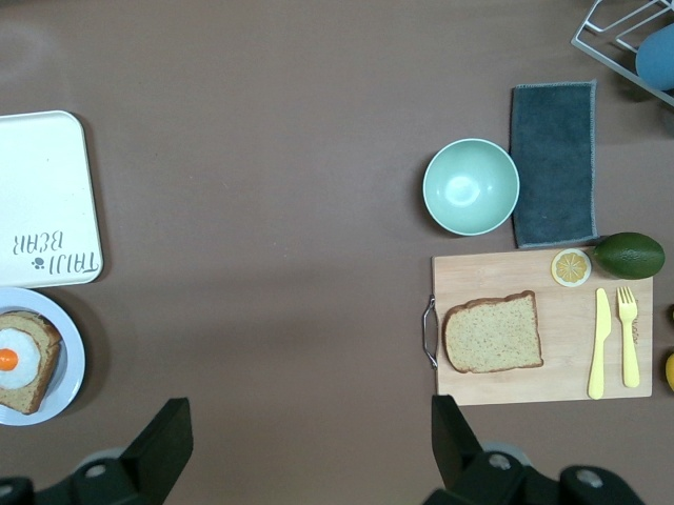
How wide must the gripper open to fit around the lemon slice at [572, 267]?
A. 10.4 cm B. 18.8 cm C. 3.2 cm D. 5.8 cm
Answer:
D
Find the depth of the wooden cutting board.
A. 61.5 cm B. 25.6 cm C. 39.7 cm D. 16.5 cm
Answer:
A
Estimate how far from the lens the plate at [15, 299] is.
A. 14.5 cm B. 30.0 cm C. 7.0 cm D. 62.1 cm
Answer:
D
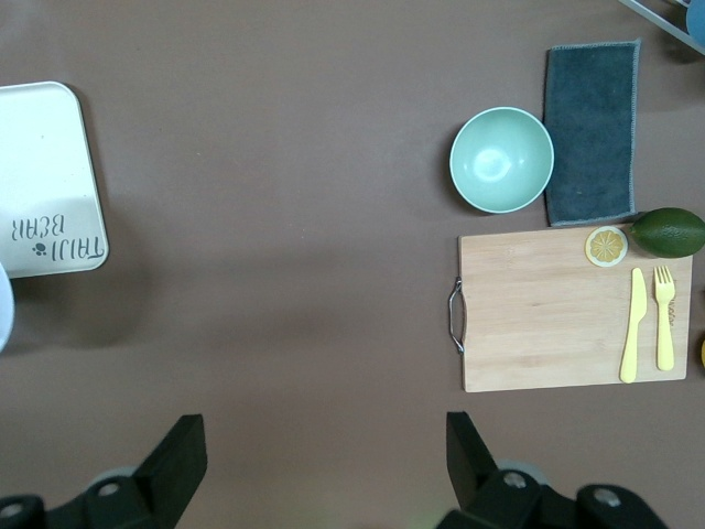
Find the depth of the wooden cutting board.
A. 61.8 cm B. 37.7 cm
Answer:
A
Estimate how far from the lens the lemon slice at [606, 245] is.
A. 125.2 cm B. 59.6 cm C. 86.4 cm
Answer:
B
